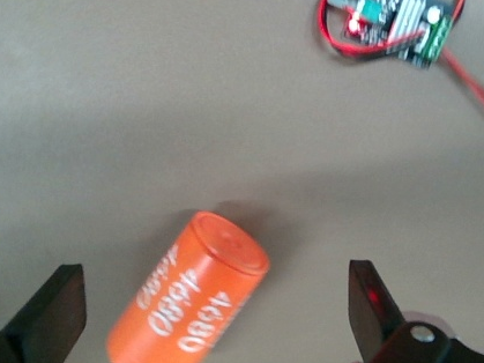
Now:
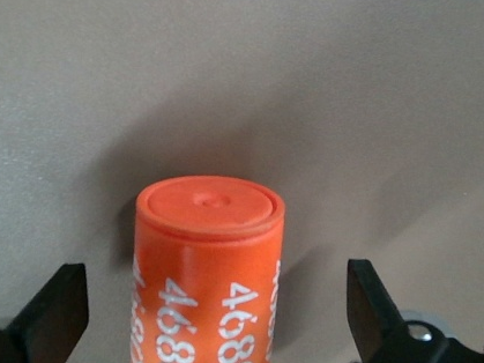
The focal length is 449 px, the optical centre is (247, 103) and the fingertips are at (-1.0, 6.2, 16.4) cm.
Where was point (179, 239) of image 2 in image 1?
[206, 250]
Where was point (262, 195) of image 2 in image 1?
[257, 254]
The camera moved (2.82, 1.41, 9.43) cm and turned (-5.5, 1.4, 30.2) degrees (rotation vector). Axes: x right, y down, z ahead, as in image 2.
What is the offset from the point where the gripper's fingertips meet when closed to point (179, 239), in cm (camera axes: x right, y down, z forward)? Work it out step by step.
In image 1: (206, 250)
Lens distortion: small
With the camera's turn undone = (206, 250) rotated by (5.5, -1.4, -30.2) degrees = (263, 209)
Disparity in x = 263 − 179 = 84 px
Pixels from centre = 263 − 247 = 16 px
Depth = (focal length × move right − pixels from centre × move ahead) / disparity = (449 × 2.82 − 16 × 9.43) / 84 = (1266.18 − 150.88) / 84 = 1115.3 / 84 = 13.3 cm
Right of the camera = (x − centre x) × depth / focal length = (179 − 247) × 13.3 / 449 = -2.0 cm
Down from the camera = (y − centre y) × depth / focal length = (239 − 103) × 13.3 / 449 = 4.0 cm
From the fingertips = (right, down, depth) − fingertips = (-2.0, 4.0, 13.3) − (-1.0, 6.2, 16.4) = (-1.0, -2.2, -3.1) cm
Between the fingers? no
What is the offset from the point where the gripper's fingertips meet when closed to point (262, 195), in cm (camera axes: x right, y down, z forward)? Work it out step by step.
In image 1: (257, 254)
Lens distortion: small
With the camera's turn undone = (257, 254) rotated by (5.5, -1.4, -30.2) degrees = (308, 187)
Disparity in x = 308 − 262 = 46 px
Pixels from centre = 308 − 247 = 61 px
Depth = (focal length × move right − pixels from centre × move ahead) / disparity = (449 × 2.82 − 61 × 9.43) / 46 = (1266.18 − 575.23) / 46 = 690.95 / 46 = 15.0 cm
Right of the camera = (x − centre x) × depth / focal length = (262 − 247) × 15.0 / 449 = 0.5 cm
Down from the camera = (y − centre y) × depth / focal length = (195 − 103) × 15.0 / 449 = 3.1 cm
From the fingertips = (right, down, depth) − fingertips = (0.5, 3.1, 15.0) − (-1.0, 6.2, 16.4) = (1.5, -3.1, -1.4) cm
Between the fingers? no
